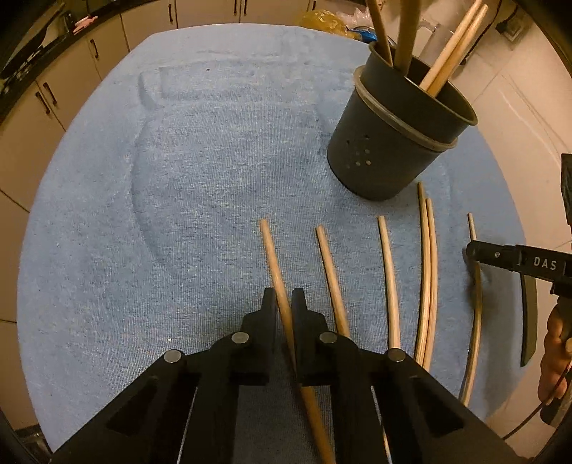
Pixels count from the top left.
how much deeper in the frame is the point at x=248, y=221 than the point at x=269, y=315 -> 1.8 inches
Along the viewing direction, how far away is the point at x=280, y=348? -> 4.6 inches
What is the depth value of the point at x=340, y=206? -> 6.2 inches
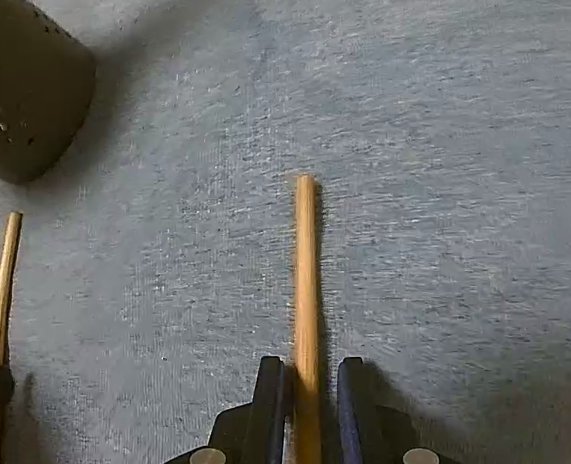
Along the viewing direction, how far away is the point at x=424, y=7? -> 5.5 inches
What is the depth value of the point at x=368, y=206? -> 5.2 inches
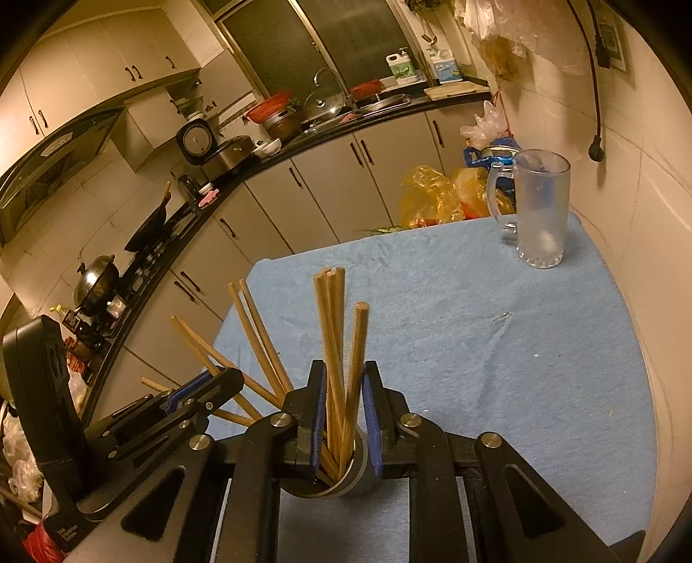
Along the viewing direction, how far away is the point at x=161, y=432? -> 4.1 inches
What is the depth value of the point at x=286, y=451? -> 2.8 inches
